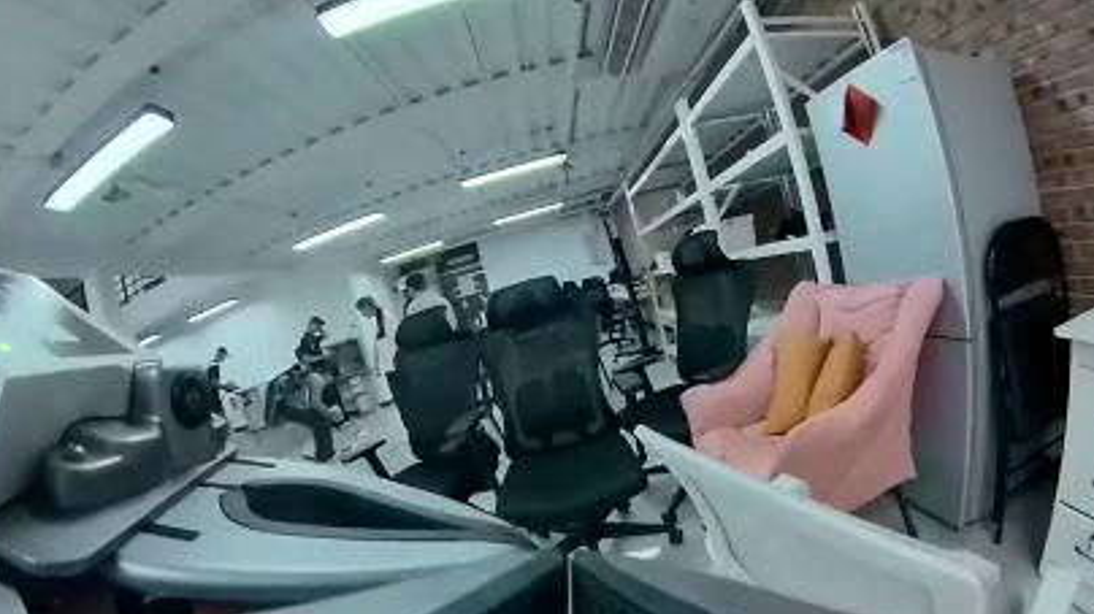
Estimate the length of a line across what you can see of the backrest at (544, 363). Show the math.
True span ≈ 44.0 cm
Edges: (492, 377), (597, 350)
Span in the image = sqrt((597 - 492)^2 + (377 - 350)^2) = 108 px
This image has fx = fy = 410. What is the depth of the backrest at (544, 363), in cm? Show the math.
Depth = focal length * true span / span in the image = 410 * 44.0 / 108 = 167.0 cm
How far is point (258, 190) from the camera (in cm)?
327.2
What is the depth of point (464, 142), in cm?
399.4
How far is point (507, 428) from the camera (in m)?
1.645
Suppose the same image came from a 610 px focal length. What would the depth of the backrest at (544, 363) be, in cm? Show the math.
Depth = focal length * true span / span in the image = 610 * 44.0 / 108 = 248.5 cm
